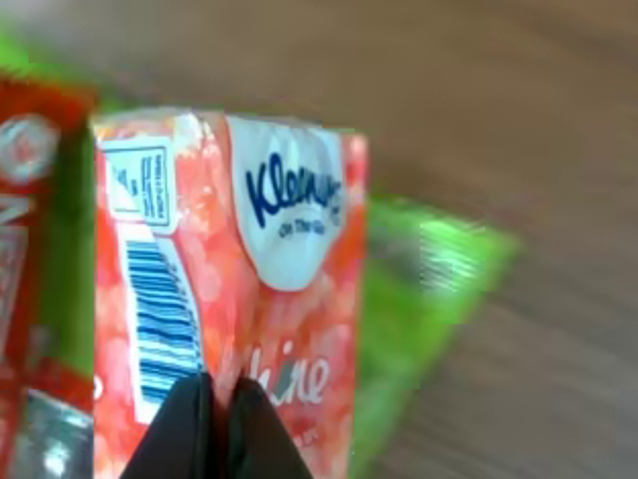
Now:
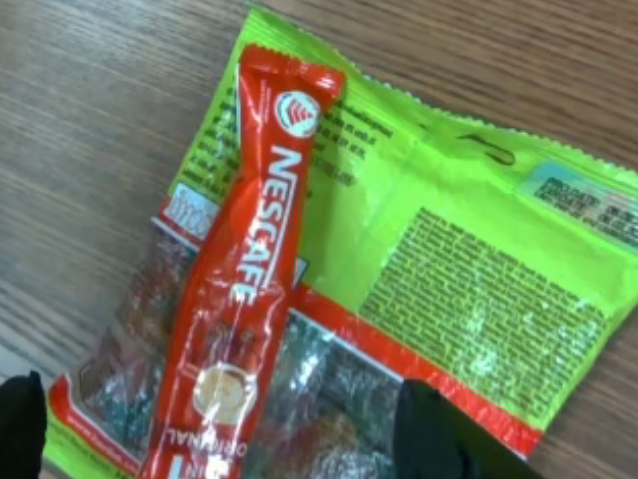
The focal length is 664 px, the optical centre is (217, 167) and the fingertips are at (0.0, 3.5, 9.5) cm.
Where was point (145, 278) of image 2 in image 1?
out of view
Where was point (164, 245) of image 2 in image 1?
out of view
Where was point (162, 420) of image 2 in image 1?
out of view
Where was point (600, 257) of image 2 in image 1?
[391, 307]
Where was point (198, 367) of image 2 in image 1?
out of view
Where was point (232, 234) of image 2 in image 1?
out of view
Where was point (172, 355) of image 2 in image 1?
out of view
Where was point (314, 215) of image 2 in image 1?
[58, 271]
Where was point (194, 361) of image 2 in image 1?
out of view
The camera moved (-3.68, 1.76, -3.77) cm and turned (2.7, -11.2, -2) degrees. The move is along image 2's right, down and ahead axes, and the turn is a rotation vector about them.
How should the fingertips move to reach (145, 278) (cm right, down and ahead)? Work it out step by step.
In image 1: out of view, so can't triangulate
Estimated depth ≈ 20.9 cm
Right of the camera = (x − centre x) × depth / focal length = (145 − 217) × 20.9 / 664 = -2.3 cm
Down from the camera = (y − centre y) × depth / focal length = (278 − 167) × 20.9 / 664 = 3.5 cm
Offset = (right, down, depth) − fingertips = (-2.3, 3.5, 20.9) − (0.0, 3.5, 9.5) = (-2.3, 0.0, 11.4) cm
Between the fingers? no
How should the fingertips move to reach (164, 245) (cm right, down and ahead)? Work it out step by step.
In image 1: out of view, so can't triangulate
Estimated depth ≈ 20.7 cm
Right of the camera = (x − centre x) × depth / focal length = (164 − 217) × 20.7 / 664 = -1.7 cm
Down from the camera = (y − centre y) × depth / focal length = (245 − 167) × 20.7 / 664 = 2.4 cm
Offset = (right, down, depth) − fingertips = (-1.7, 2.4, 20.7) − (0.0, 3.5, 9.5) = (-1.7, -1.1, 11.2) cm
Between the fingers? no
